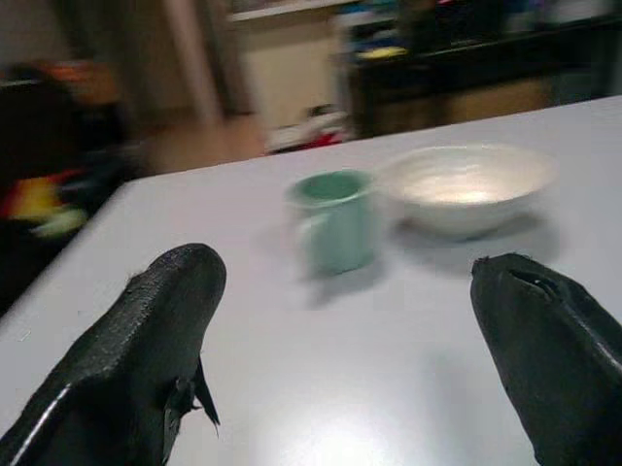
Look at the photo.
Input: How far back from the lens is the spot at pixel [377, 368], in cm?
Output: Maybe 27.5 centimeters.
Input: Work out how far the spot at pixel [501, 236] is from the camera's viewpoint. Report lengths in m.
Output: The spot at pixel [501, 236] sits about 0.391 meters away.
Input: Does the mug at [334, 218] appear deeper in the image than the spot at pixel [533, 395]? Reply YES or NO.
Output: YES
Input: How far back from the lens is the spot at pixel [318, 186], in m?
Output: I'd estimate 0.399 meters.
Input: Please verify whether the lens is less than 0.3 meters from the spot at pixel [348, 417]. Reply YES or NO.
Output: YES
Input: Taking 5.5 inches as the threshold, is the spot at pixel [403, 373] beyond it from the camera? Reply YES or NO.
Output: YES
